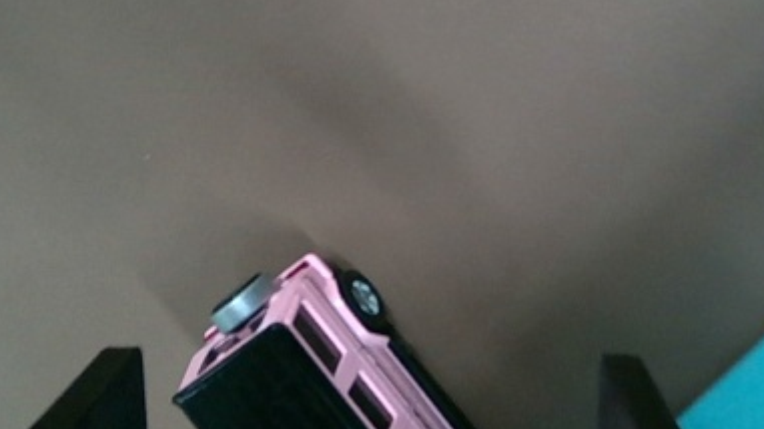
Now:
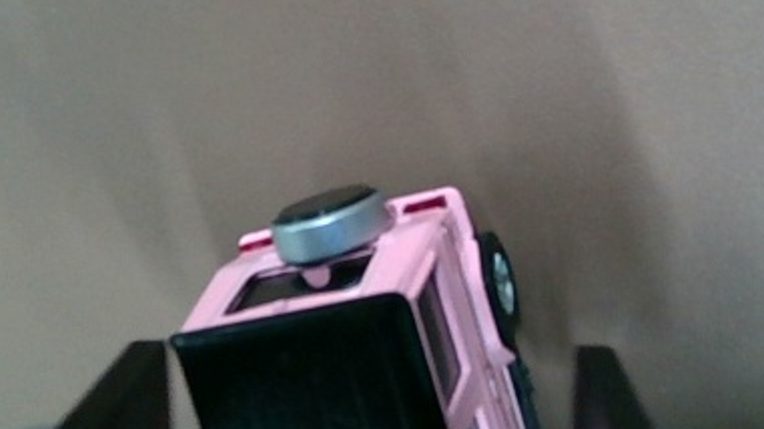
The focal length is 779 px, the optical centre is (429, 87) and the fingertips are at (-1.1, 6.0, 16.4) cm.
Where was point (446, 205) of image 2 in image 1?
[308, 265]
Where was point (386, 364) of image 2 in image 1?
[286, 363]
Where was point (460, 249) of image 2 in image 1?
[323, 287]
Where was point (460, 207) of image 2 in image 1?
[318, 263]
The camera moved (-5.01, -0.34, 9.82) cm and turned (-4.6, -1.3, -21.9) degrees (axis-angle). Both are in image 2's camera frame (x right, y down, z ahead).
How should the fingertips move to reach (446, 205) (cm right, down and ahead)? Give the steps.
Same point in image 1: (308, 265)
Lens distortion: small
With the camera's turn undone = (308, 265) rotated by (4.6, 1.3, 21.9) degrees = (282, 148)
Shift in x = 282 − 446 = -164 px
Pixels from centre = 282 − 429 = -147 px
Depth = (focal length × move right − pixels from centre × move ahead) / shift = (779 × (-5.01) − (-147) × 9.82) / (-164) = (-3902.79 − (-1443.54)) / (-164) = -2459.25 / (-164) = 15.0 cm
Right of the camera = (x − centre x) × depth / focal length = (446 − 429) × 15.0 / 779 = 0.3 cm
Down from the camera = (y − centre y) × depth / focal length = (205 − 87) × 15.0 / 779 = 2.3 cm
From the fingertips = (right, down, depth) − fingertips = (0.3, 2.3, 15.0) − (-1.1, 6.0, 16.4) = (1.4, -3.7, -1.4) cm
Would closing now pinch that exact spot? no
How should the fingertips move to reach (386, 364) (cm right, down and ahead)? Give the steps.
Same point in image 1: (286, 363)
Lens distortion: small
With the camera's turn undone = (286, 363) rotated by (4.6, 1.3, 21.9) degrees = (228, 227)
Shift in x = 228 − 386 = -158 px
Pixels from centre = 228 − 429 = -201 px
Depth = (focal length × move right − pixels from centre × move ahead) / shift = (779 × (-5.01) − (-201) × 9.82) / (-158) = (-3902.79 − (-1973.82)) / (-158) = -1928.97 / (-158) = 12.2 cm
Right of the camera = (x − centre x) × depth / focal length = (386 − 429) × 12.2 / 779 = -0.7 cm
Down from the camera = (y − centre y) × depth / focal length = (364 − 87) × 12.2 / 779 = 4.3 cm
From the fingertips = (right, down, depth) − fingertips = (-0.7, 4.3, 12.2) − (-1.1, 6.0, 16.4) = (0.4, -1.7, -4.2) cm
Would closing now pinch that exact spot? no
